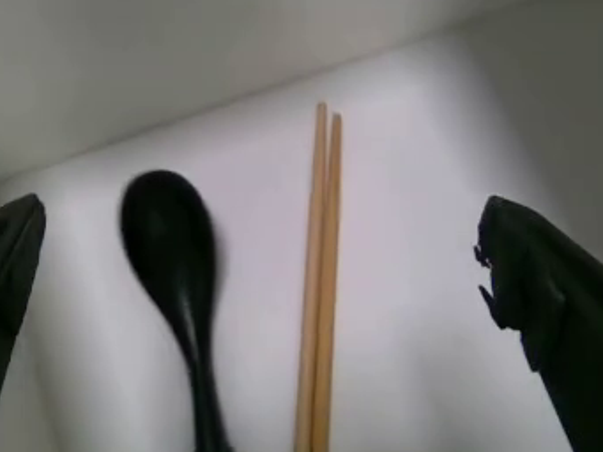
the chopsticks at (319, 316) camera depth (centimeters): 23.6
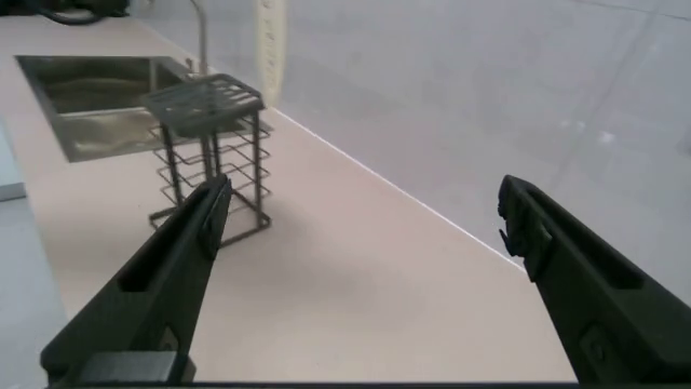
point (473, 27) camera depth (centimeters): 54.3
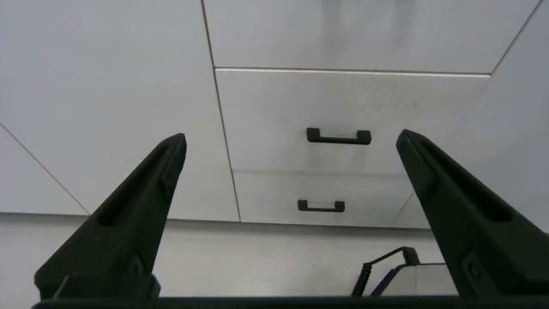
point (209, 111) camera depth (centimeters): 42.7
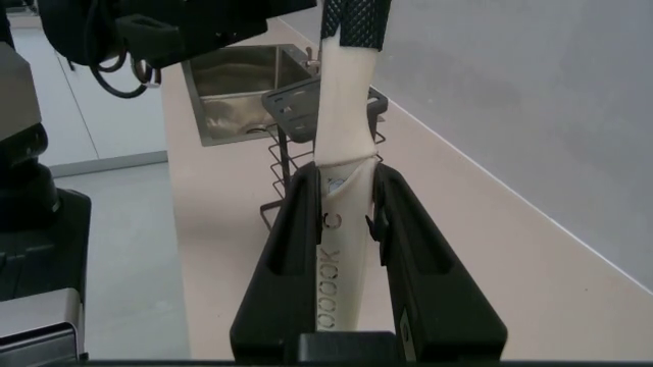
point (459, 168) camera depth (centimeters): 57.3
